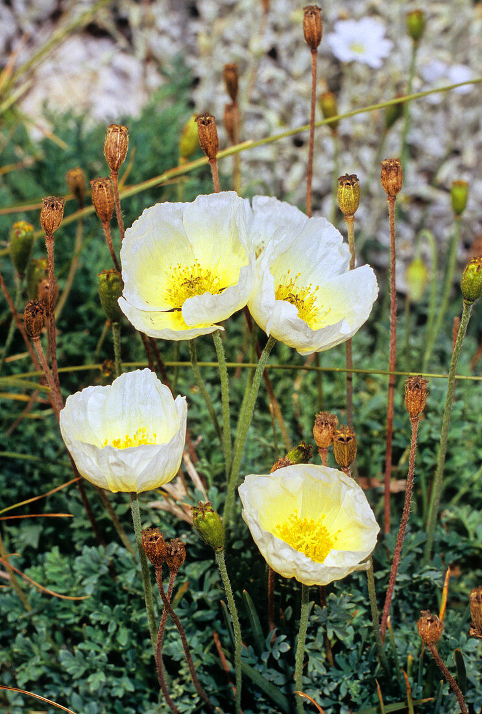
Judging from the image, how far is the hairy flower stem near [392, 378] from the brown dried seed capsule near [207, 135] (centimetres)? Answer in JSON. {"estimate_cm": 10.4}
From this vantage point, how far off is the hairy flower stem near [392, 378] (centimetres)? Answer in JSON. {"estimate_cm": 33.2}
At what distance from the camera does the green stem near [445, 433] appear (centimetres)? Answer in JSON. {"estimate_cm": 30.5}
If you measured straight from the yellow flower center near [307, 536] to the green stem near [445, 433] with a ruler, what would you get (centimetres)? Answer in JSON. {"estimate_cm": 5.9}
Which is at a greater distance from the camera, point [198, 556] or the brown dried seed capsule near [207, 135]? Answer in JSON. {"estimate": "point [198, 556]"}
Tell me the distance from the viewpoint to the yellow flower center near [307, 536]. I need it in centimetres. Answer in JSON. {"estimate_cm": 28.0}
